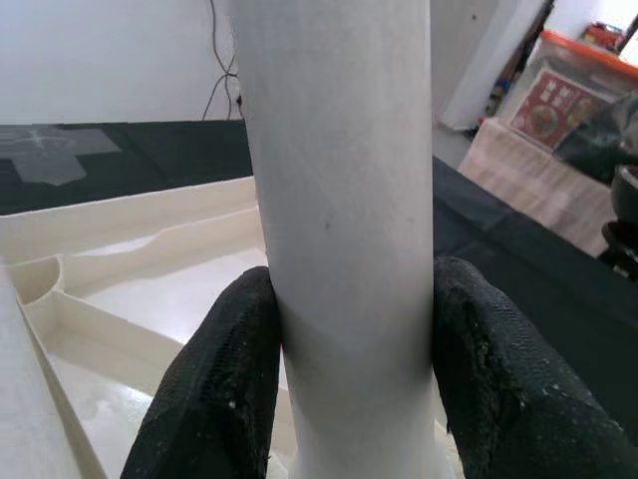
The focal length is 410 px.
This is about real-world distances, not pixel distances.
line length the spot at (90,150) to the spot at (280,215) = 433 millimetres
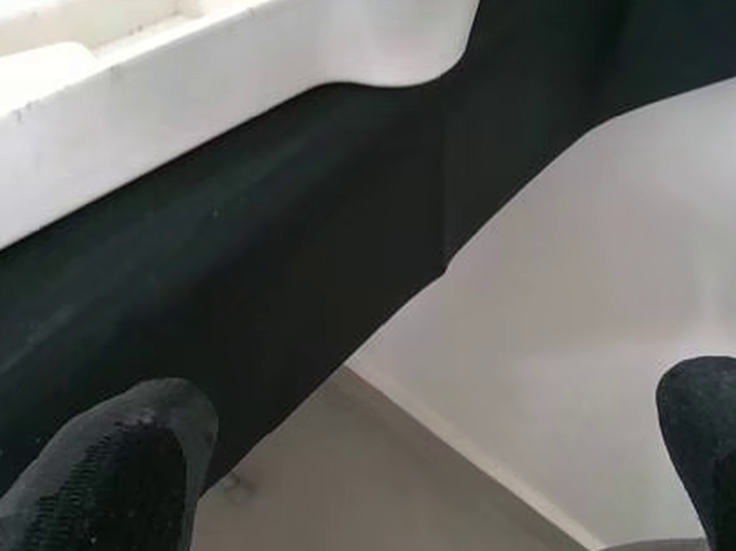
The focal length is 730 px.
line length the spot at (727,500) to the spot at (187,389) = 70 millimetres
